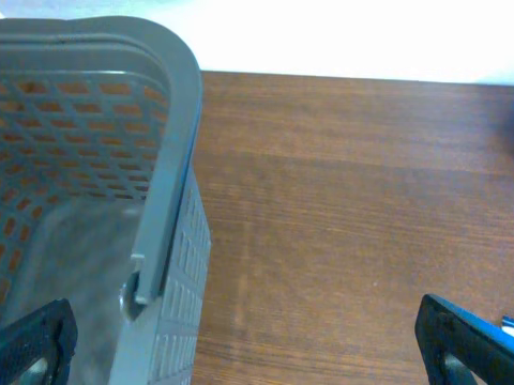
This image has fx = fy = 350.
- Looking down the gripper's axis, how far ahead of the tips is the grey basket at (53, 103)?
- 25.9 centimetres.
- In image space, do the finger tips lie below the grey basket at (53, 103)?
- Yes.
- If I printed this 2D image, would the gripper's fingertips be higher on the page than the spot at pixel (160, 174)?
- No.
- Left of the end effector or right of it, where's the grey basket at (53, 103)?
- Left.
